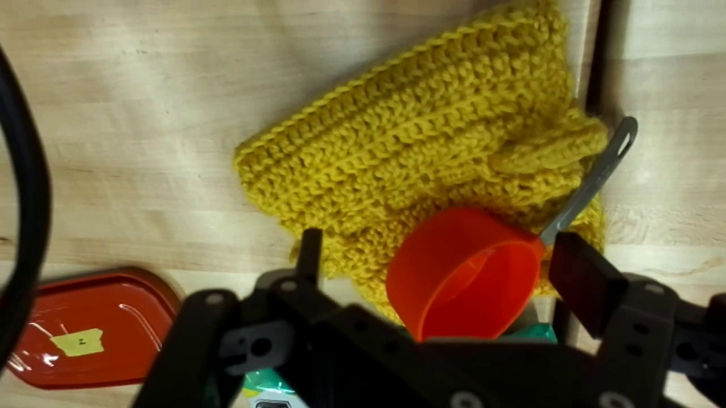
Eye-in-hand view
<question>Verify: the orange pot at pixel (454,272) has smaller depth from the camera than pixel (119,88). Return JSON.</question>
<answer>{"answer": true}</answer>
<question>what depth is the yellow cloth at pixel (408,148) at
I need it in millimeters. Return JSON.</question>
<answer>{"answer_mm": 196}</answer>
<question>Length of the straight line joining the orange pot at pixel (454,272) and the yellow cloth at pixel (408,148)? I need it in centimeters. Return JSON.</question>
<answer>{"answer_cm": 6.1}</answer>
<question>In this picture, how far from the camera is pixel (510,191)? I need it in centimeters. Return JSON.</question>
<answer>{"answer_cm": 19.4}</answer>
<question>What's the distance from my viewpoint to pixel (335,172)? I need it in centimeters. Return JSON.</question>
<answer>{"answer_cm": 20.9}</answer>
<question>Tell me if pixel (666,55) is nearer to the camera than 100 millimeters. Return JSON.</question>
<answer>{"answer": false}</answer>
